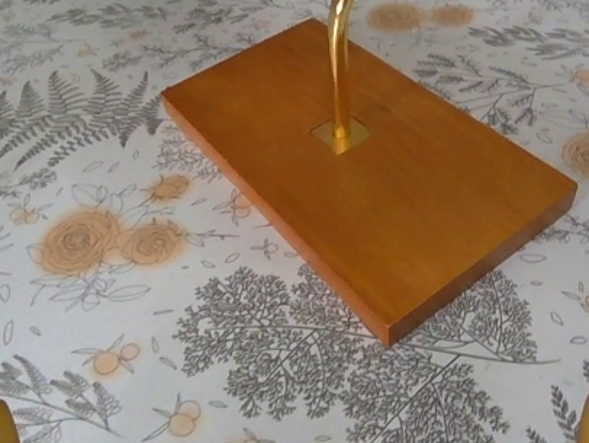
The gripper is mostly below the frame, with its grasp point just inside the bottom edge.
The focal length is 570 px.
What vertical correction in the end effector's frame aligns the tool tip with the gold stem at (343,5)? up 1.8 in
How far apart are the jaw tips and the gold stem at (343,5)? about 8.1 in
